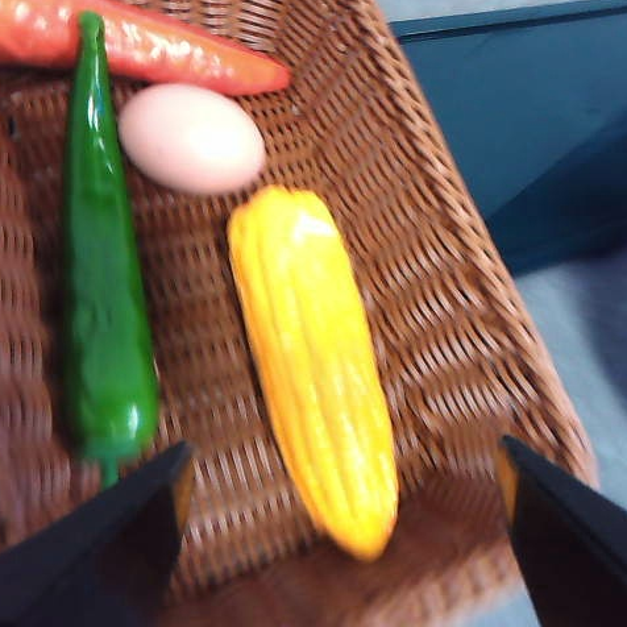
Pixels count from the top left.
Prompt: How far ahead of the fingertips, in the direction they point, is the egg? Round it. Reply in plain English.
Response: 0.15 m forward.

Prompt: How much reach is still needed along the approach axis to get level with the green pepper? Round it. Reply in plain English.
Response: The green pepper is 0.11 m ahead.

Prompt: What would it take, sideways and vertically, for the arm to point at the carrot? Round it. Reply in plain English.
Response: Roughly 0.08 m to the left and 0.09 m up.

